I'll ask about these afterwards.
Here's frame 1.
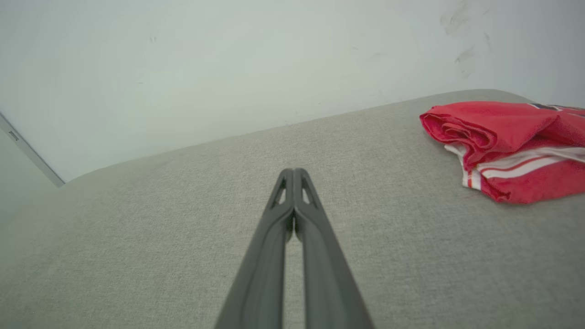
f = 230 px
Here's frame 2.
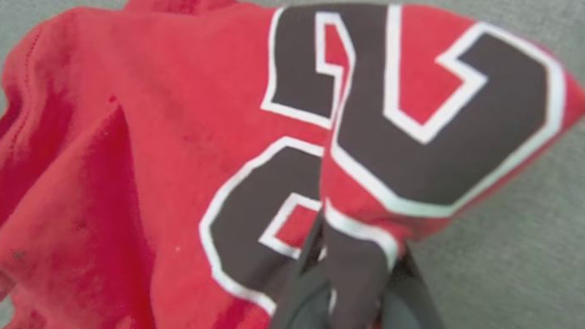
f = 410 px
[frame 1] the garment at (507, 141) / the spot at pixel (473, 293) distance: 139 millimetres
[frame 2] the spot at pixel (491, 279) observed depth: 128 millimetres
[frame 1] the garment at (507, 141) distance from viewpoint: 197 millimetres
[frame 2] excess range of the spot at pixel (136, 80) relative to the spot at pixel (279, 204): 43 millimetres
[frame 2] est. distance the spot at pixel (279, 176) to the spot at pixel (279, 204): 9 millimetres
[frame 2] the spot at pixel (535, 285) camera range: 122 millimetres
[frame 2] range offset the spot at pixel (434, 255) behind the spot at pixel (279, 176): 27 millimetres
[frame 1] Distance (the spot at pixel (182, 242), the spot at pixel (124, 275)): 70 millimetres
